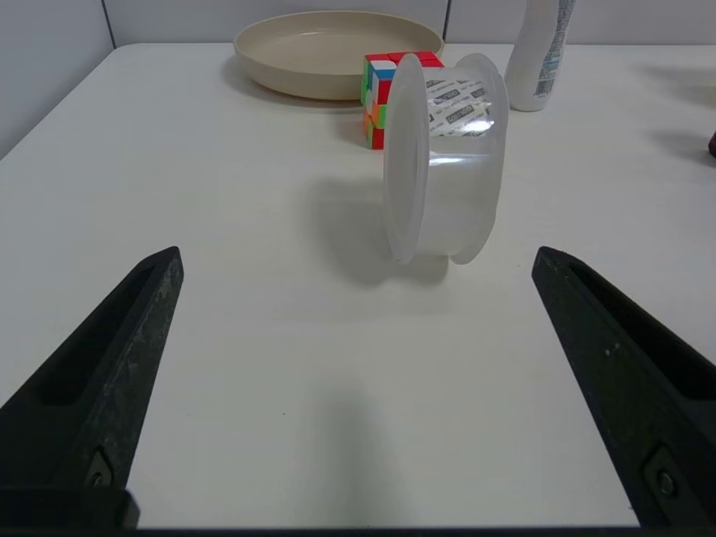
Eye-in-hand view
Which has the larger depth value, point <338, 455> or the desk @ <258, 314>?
The desk @ <258, 314> is the farther one.
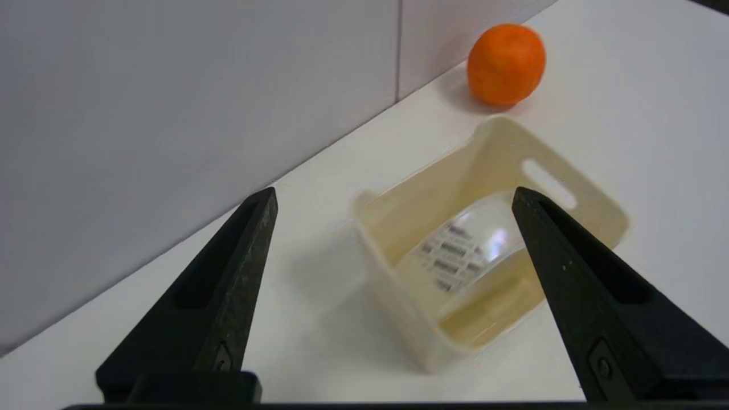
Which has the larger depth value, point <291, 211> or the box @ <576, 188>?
Point <291, 211> is the farther one.
